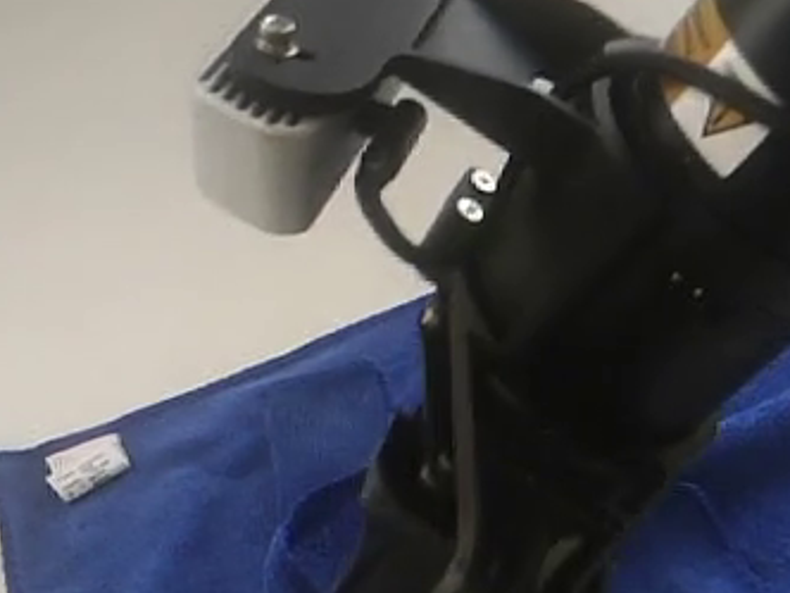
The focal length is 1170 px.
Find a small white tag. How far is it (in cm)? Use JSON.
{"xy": [86, 470], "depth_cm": 41.8}
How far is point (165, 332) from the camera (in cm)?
46.1
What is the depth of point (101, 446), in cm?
42.5
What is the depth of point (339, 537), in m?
0.395
